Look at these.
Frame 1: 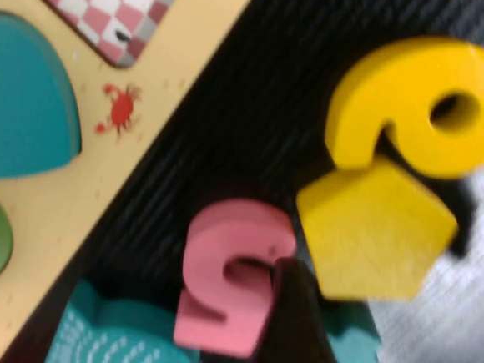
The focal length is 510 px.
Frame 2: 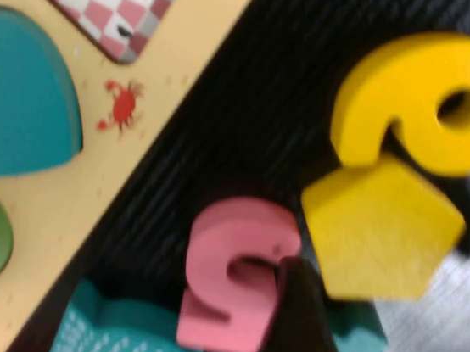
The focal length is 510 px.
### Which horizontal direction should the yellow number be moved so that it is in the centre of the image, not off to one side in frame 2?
left

